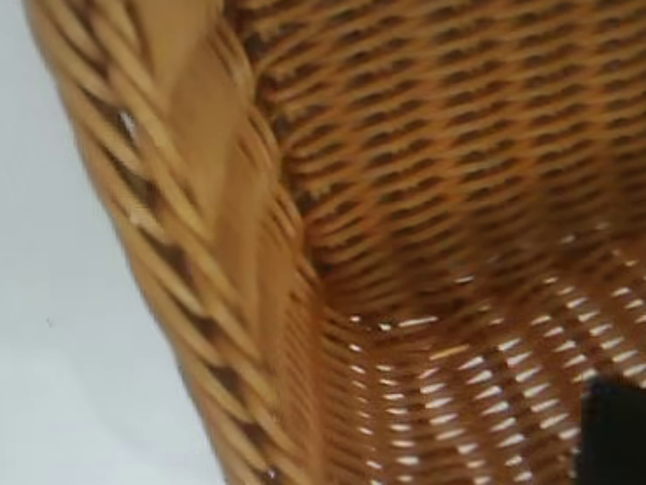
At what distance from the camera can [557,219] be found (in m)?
0.252

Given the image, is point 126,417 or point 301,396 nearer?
point 301,396

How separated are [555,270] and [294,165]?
0.084 meters

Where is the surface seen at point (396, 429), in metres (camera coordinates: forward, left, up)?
(0.230, -0.019, -0.048)

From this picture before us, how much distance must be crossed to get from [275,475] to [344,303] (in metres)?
0.087

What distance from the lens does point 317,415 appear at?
0.680ft

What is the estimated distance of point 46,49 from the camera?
0.130m

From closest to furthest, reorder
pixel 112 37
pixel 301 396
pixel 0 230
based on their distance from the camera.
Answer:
pixel 112 37
pixel 301 396
pixel 0 230

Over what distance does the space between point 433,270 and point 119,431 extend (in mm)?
101

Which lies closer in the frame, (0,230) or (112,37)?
(112,37)

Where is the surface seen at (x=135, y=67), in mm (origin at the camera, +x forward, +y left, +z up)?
(133, 28, 26)

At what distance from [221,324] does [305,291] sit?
8.3 centimetres

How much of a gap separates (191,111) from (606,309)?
13.9cm

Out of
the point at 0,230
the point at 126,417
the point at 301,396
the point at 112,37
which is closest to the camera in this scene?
the point at 112,37

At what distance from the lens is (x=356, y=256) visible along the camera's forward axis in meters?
0.241

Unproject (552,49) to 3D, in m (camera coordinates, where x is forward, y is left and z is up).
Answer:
(0.231, -0.057, 0.048)

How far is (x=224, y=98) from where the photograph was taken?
189mm

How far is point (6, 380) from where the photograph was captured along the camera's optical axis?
0.244 meters

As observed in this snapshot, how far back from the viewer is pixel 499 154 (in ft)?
0.779

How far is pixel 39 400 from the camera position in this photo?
0.815 feet

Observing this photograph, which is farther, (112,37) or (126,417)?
(126,417)

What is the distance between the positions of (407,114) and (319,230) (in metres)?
0.036

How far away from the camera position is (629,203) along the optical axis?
0.840 ft
